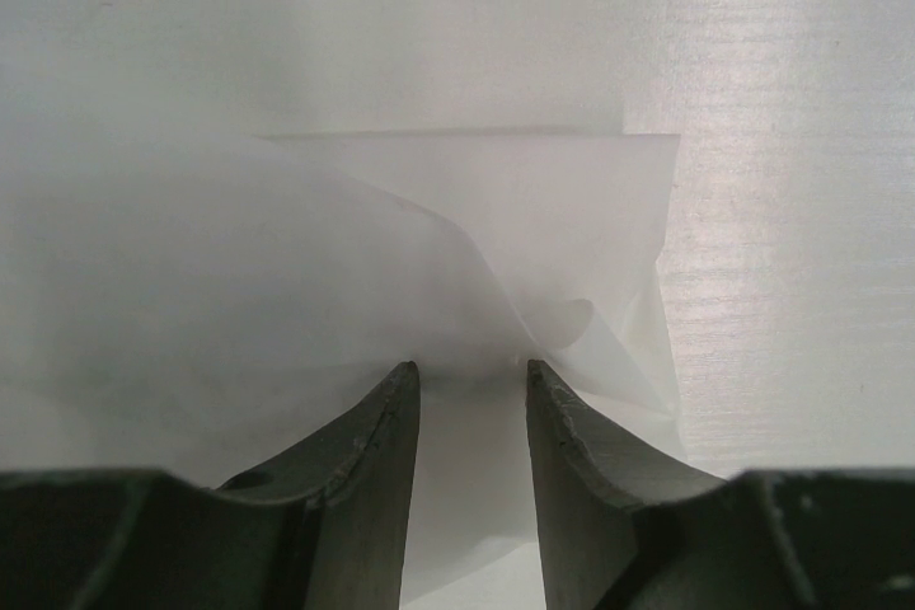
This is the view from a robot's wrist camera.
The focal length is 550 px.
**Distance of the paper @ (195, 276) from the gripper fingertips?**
~78 millimeters

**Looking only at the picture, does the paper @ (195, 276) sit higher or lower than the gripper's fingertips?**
higher

